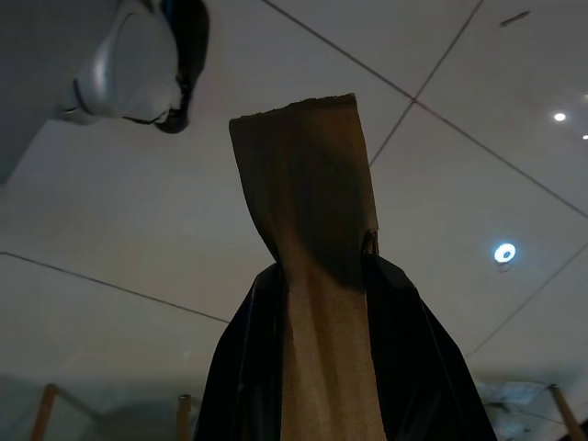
- which farther the long brown cardboard strip at (308, 183) vs the spot at (192, 314): The spot at (192, 314)
- the spot at (373, 280) distance from viewpoint: 9.7 centimetres
- measured depth of the spot at (262, 277): 10.1 centimetres
